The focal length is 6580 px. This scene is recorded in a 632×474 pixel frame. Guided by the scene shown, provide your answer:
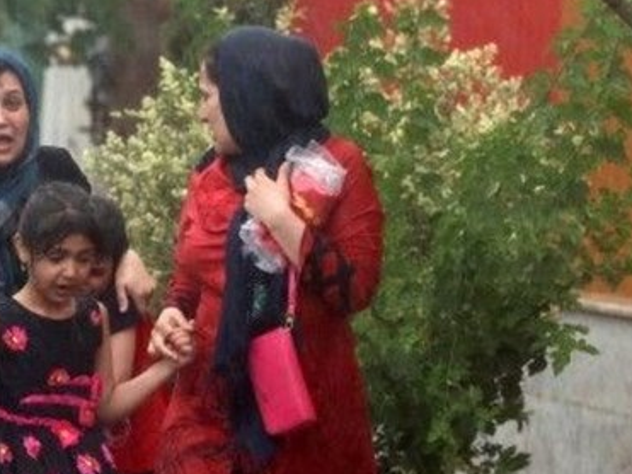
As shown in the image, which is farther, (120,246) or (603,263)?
(603,263)

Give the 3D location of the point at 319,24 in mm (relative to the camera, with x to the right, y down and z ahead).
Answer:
(16, -1009, 31375)

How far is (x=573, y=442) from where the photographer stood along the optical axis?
2433 centimetres

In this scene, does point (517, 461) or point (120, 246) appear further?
point (517, 461)

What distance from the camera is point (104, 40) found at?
118ft

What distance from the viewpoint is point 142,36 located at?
1398 inches

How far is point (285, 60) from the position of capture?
13987 millimetres

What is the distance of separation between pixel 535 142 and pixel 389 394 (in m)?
0.95

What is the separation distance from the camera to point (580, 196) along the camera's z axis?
16615 millimetres

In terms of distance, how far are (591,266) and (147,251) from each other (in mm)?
3231

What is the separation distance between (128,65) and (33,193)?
2067cm

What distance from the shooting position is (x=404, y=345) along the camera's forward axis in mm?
16499

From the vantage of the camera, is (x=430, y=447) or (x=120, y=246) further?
(x=430, y=447)

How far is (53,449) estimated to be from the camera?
14.2 metres

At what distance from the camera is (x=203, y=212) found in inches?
566

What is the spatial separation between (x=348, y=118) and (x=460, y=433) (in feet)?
3.24

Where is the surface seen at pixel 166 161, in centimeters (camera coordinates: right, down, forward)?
(-45, -23, 1997)

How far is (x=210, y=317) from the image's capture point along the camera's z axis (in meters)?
14.2

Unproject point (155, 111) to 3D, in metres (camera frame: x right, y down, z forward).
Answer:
(-0.50, -0.39, 20.57)

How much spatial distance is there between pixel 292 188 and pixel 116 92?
68.8 ft

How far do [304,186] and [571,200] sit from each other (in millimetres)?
2774
